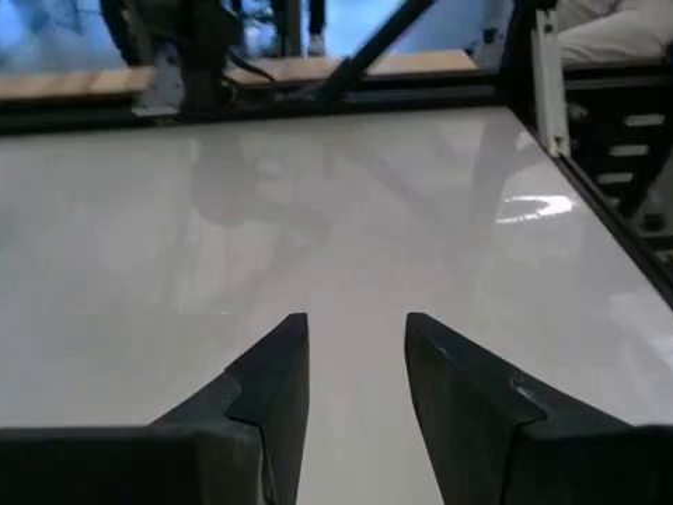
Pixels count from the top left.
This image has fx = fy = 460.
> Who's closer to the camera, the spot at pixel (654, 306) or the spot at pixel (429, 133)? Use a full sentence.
In the depth comparison of the spot at pixel (654, 306) and the spot at pixel (429, 133), the closer one is the spot at pixel (654, 306).
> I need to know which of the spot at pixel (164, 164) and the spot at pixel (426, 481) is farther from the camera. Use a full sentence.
Of the spot at pixel (164, 164) and the spot at pixel (426, 481), the more distant from the viewpoint is the spot at pixel (164, 164).
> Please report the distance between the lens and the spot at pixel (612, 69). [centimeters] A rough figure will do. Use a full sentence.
From the lens, the spot at pixel (612, 69) is about 59 centimeters away.
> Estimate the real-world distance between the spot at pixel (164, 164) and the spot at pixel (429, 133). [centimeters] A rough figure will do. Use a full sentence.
Measured in 3D, the distance from the spot at pixel (164, 164) to the spot at pixel (429, 133) is 29 centimeters.
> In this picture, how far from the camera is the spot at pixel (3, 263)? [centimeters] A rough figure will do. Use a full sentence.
From where the picture was taken, the spot at pixel (3, 263) is about 36 centimeters away.
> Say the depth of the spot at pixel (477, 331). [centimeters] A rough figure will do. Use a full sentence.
From the viewpoint of this photo, the spot at pixel (477, 331) is 32 centimeters away.
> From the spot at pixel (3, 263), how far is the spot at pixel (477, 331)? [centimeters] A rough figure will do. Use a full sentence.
A string stretched from the spot at pixel (3, 263) to the spot at pixel (477, 331) would measure 38 centimeters.
